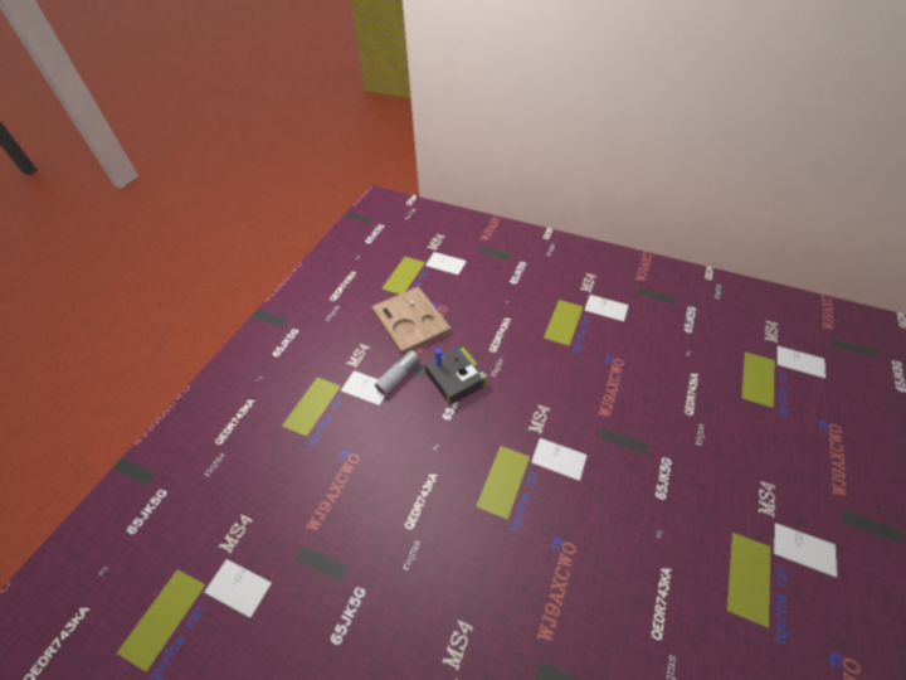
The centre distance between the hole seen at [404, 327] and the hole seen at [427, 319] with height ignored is 1.5 in.
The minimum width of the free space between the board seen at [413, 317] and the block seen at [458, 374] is 1.6 in.
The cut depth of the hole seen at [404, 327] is 0.3 in.
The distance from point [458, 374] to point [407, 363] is 2.8 in.
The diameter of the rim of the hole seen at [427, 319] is 0.8 in.
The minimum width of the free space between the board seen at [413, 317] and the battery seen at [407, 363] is 0.3 in.
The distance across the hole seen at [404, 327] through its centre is 1.3 in.
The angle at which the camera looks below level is 51 deg.
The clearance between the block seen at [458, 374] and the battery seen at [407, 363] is 0.6 in.
